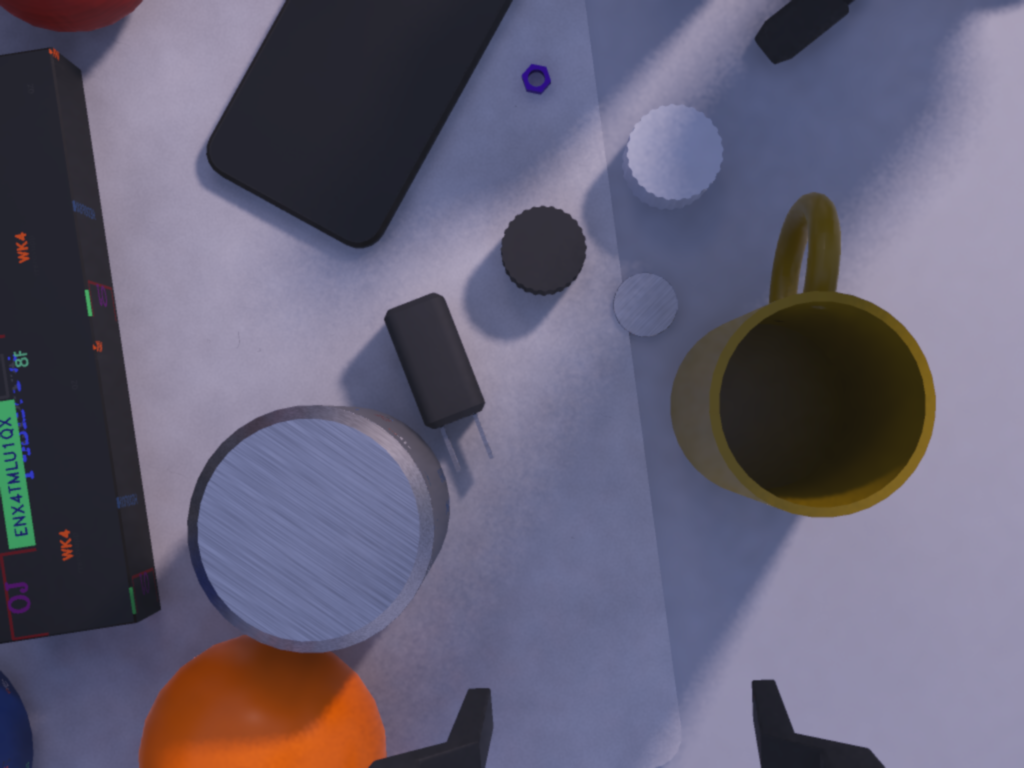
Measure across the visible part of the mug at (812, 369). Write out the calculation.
Real span ≈ 6.7 cm
Endpoints: (738, 317), (925, 450)
Span in the image = √((925 - 738)² + (450 - 317)²) = 229 px
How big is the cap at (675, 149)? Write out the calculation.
Real span ≈ 3.7 cm
Endpoints: (648, 204), (695, 110)
Span in the image = √((695 - 648)² + (204 - 110)²) = 105 px
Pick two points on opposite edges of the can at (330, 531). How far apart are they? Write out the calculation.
Real span ≈ 7.3 cm
Endpoints: (207, 461), (420, 583)
Span in the image = √((420 - 207)² + (583 - 461)²) = 245 px
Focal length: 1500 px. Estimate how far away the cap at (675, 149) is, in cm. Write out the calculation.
Distance from the camera = focal length · real span / span in the image = 1500 · 3.7 / 105 = 52.9 cm
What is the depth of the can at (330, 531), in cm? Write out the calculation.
Distance from the camera = focal length · real span / span in the image = 1500 · 7.3 / 245 = 44.7 cm
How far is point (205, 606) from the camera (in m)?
0.555
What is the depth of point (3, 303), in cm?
52.1
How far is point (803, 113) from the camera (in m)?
0.559
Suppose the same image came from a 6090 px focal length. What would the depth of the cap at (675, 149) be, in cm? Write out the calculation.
Distance from the camera = focal length · real span / span in the image = 6090 · 3.7 / 105 = 214.6 cm
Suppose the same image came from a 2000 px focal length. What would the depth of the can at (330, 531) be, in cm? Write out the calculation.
Distance from the camera = focal length · real span / span in the image = 2000 · 7.3 / 245 = 59.6 cm
